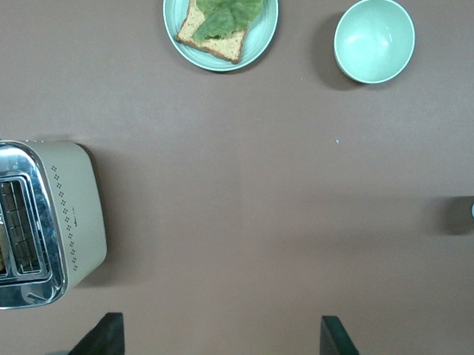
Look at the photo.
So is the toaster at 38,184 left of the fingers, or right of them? left
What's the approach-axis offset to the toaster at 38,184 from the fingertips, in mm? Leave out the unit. 315
